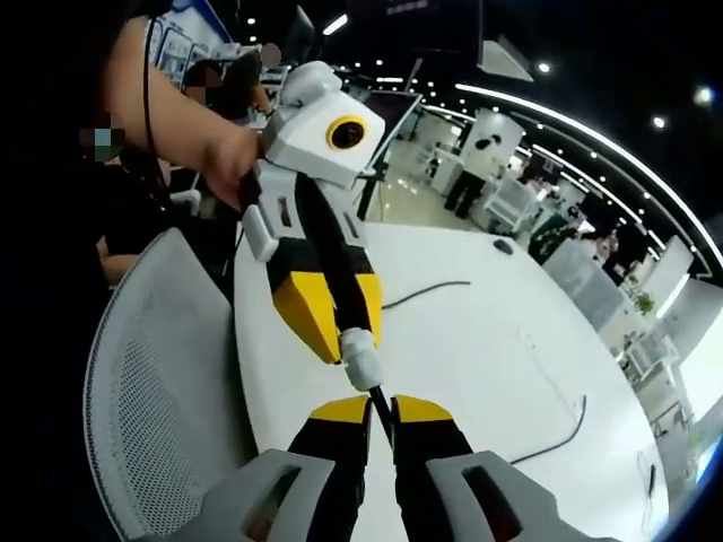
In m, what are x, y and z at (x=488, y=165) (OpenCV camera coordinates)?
(1.613, -1.589, 2.750)

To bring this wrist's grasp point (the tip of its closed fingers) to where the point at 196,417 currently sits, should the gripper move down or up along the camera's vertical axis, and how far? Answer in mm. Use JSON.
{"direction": "down", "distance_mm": 82}

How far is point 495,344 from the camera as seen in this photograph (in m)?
0.445

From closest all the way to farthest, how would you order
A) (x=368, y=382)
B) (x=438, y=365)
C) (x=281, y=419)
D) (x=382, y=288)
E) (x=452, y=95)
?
(x=368, y=382), (x=281, y=419), (x=438, y=365), (x=382, y=288), (x=452, y=95)

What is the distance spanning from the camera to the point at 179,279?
214mm

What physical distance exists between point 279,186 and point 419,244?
56.9cm

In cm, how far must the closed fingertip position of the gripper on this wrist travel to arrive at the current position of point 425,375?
25.1

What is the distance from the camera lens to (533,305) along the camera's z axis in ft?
2.081

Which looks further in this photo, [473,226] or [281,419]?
[473,226]

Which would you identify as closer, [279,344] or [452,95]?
[279,344]

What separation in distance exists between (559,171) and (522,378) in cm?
351.2

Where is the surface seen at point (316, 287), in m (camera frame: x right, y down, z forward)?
(-0.027, 0.004, 0.116)

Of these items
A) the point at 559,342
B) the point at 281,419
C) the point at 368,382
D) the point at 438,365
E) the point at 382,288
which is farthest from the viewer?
the point at 559,342

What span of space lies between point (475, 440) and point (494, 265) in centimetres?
60.4

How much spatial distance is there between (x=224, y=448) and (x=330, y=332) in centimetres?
22.4

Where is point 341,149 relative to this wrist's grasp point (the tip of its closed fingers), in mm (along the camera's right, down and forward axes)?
(-24, -146, 12)

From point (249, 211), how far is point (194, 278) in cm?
21.6

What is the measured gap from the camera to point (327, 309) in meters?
0.117

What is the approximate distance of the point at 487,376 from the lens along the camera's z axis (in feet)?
1.233

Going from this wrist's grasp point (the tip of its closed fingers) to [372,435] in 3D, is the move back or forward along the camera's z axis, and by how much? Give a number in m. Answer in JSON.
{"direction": "forward", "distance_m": 0.129}

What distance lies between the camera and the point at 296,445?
2.38 inches

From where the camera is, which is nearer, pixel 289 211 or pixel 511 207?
pixel 289 211

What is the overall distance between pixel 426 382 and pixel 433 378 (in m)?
0.015

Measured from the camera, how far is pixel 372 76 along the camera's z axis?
13.384 ft

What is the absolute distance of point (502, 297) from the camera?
0.597m

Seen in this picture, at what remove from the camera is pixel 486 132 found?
4.228 metres

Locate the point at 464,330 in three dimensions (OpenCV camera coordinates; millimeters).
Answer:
(189, 102, 453)
